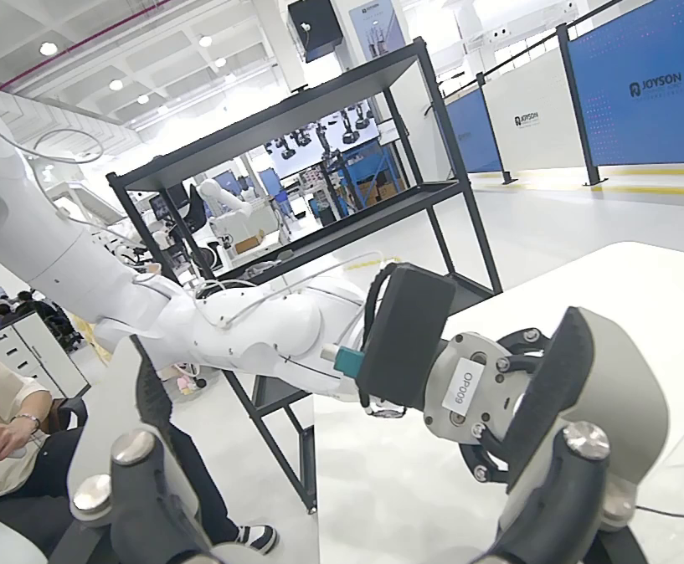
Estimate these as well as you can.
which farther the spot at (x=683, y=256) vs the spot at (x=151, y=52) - The spot at (x=151, y=52).
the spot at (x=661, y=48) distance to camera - 1.58 m.
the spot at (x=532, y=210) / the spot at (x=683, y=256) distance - 2.04 m.
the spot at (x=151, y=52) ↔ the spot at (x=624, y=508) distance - 5.83 m.
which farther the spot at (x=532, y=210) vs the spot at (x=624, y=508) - The spot at (x=532, y=210).
